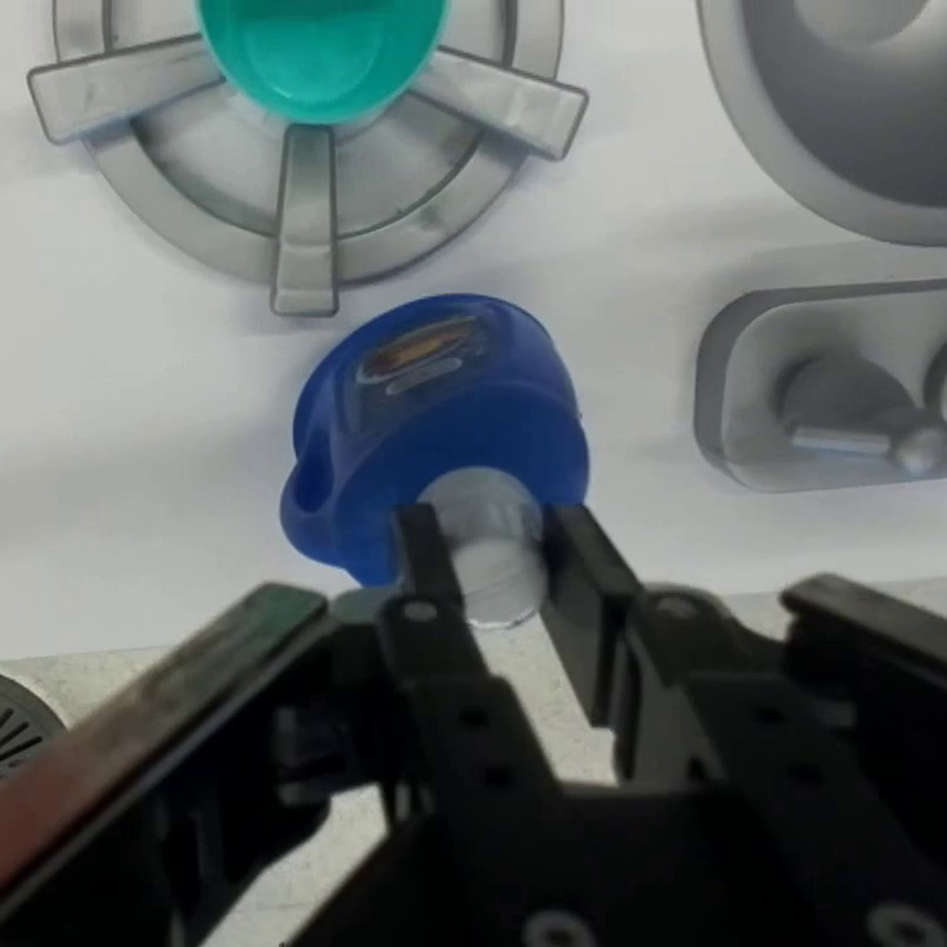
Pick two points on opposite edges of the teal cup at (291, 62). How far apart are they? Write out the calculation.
Actual span ≈ 4.3 cm
Endpoints: (217, 62), (425, 62)
Apparent span = 425 − 217 = 208 px
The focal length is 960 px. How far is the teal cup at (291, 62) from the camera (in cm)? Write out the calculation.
Depth = focal length × actual span / apparent span = 960 × 4.3 / 208 = 19.8 cm
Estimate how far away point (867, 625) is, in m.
0.12
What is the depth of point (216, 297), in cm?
27.7
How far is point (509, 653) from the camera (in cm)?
83.5
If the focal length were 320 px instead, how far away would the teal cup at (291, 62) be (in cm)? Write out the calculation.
Depth = focal length × actual span / apparent span = 320 × 4.3 / 208 = 6.6 cm
